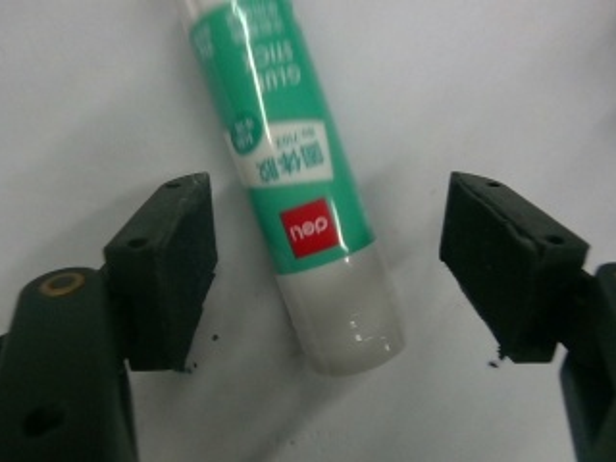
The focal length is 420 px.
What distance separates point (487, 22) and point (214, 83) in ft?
0.283

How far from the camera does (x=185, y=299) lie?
7.8cm

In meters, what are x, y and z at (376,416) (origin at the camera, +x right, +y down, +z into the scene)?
(0.020, 0.053, 0.119)

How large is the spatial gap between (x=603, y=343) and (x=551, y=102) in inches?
3.56

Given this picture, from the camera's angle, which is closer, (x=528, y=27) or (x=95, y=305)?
(x=95, y=305)

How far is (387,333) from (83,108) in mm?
90

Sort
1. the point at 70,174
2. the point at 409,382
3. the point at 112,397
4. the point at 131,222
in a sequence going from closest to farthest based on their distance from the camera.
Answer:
the point at 112,397 < the point at 131,222 < the point at 70,174 < the point at 409,382

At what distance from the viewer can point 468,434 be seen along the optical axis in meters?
0.126

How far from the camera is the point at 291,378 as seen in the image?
0.371 feet

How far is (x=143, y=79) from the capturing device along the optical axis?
4.04 inches

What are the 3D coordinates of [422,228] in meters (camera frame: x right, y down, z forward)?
(0.033, -0.001, 0.120)

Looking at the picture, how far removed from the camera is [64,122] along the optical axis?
0.099 meters

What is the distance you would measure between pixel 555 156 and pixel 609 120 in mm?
24

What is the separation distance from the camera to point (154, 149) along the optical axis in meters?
0.104

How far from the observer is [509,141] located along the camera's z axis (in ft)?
0.411

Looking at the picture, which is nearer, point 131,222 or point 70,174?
point 131,222

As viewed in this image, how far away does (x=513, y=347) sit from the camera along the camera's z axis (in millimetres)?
78

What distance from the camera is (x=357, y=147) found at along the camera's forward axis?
0.377 feet

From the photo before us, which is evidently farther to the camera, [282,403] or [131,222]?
[282,403]

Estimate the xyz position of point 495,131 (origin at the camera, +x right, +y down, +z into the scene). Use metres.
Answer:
(0.056, -0.030, 0.124)

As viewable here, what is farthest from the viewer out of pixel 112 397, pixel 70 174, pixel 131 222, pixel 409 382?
pixel 409 382

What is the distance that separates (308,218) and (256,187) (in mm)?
13

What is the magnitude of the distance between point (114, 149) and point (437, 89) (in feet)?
0.292
